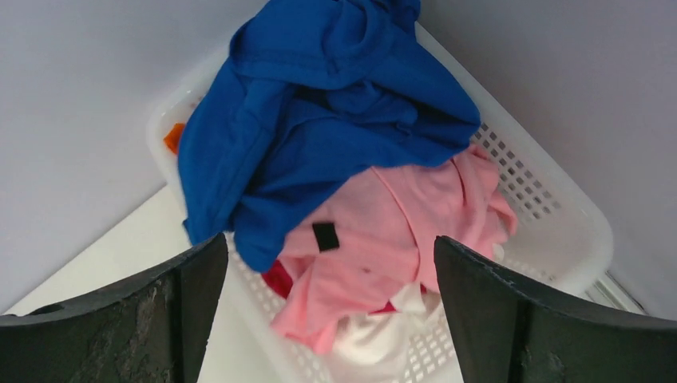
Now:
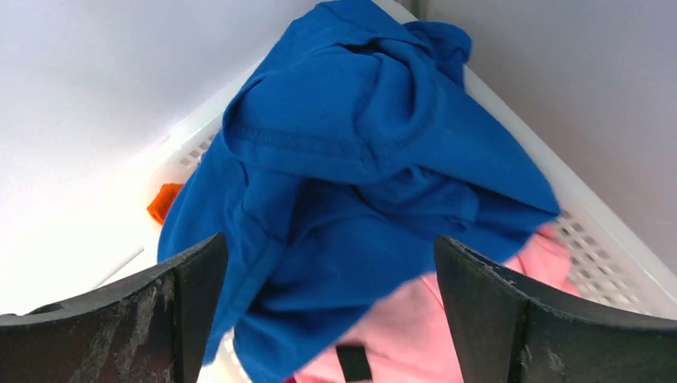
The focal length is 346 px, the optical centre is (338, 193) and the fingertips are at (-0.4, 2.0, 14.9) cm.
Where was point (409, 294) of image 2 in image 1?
[368, 184]
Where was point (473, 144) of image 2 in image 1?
[411, 69]
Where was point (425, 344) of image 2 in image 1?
[380, 219]
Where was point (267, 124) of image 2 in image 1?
[261, 46]
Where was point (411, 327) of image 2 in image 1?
[370, 209]
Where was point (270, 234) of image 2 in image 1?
[262, 126]
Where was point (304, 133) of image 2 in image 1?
[287, 50]
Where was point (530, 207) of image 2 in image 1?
[457, 120]
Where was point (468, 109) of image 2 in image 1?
[412, 47]
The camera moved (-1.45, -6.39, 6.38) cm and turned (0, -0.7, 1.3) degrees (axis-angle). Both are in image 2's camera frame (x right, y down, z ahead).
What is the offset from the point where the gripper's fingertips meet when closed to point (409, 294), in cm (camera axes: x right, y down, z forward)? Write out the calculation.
In image 1: (368, 184)
Lens distortion: small
With the camera's turn undone = (368, 184) rotated by (0, 0.7, -1.3) degrees = (372, 183)
Disparity in y = 183 - 294 = -111 px
Pixels from centre = 183 - 193 = -10 px
Depth = (focal length × move down - pixels from centre × move ahead) / disparity = (346 × (-6.39) - (-10) × 6.38) / (-111) = (-2210.94 - (-63.8)) / (-111) = -2147.14 / (-111) = 19.3 cm
Right of the camera = (x - centre x) × depth / focal length = (409 - 338) × 19.3 / 346 = 4.0 cm
Down from the camera = (y - centre y) × depth / focal length = (294 - 193) × 19.3 / 346 = 5.6 cm
Offset = (right, down, depth) - fingertips = (4.0, 5.6, 19.3) - (-0.4, 2.0, 14.9) = (4.4, 3.6, 4.4) cm
Between the fingers? no
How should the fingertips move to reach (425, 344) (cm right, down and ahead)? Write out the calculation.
In image 1: (380, 219)
Lens distortion: small
With the camera's turn undone = (380, 219) rotated by (0, 0.7, -1.3) degrees = (385, 218)
Disparity in y = 218 - 344 = -126 px
Pixels from centre = 218 - 193 = 25 px
Depth = (focal length × move down - pixels from centre × move ahead) / disparity = (346 × (-6.39) - 25 × 6.38) / (-126) = (-2210.94 - 159.5) / (-126) = -2370.44 / (-126) = 18.8 cm
Right of the camera = (x - centre x) × depth / focal length = (425 - 338) × 18.8 / 346 = 4.7 cm
Down from the camera = (y - centre y) × depth / focal length = (344 - 193) × 18.8 / 346 = 8.2 cm
Offset = (right, down, depth) - fingertips = (4.7, 8.2, 18.8) - (-0.4, 2.0, 14.9) = (5.1, 6.2, 3.9) cm
Between the fingers? no
